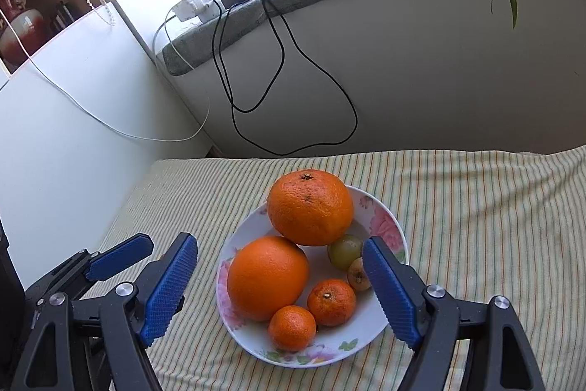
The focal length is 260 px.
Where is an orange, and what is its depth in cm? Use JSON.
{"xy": [309, 205], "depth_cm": 19.0}
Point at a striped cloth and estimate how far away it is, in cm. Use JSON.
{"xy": [487, 210], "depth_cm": 18.0}
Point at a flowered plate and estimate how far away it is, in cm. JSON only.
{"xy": [335, 344], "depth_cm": 15.7}
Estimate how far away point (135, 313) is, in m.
0.064
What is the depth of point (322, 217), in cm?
18.7
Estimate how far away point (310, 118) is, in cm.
52.9
